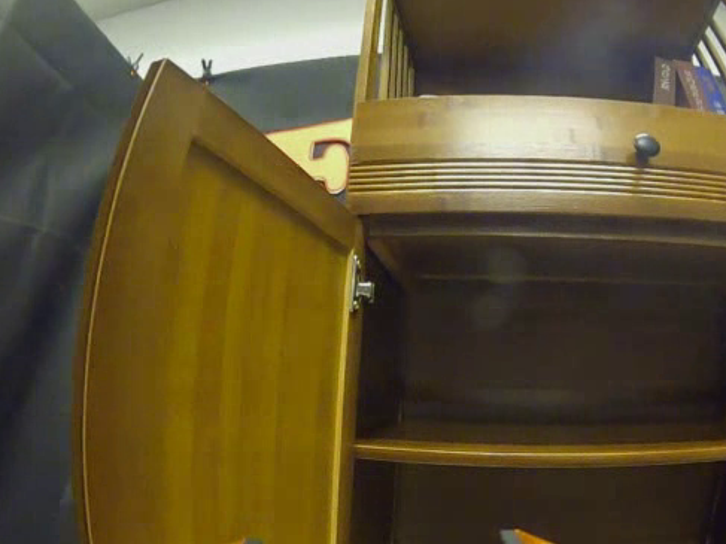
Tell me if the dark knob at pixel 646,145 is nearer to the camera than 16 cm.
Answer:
nope
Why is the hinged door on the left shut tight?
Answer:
It isn't shut; that door is standing open.
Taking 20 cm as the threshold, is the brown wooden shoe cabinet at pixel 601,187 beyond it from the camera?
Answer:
yep
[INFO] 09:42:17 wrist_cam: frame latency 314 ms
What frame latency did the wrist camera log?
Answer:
314 ms
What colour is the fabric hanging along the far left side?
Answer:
It is a dark grey, close to black.
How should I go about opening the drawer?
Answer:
Grip the knob and pull gently.
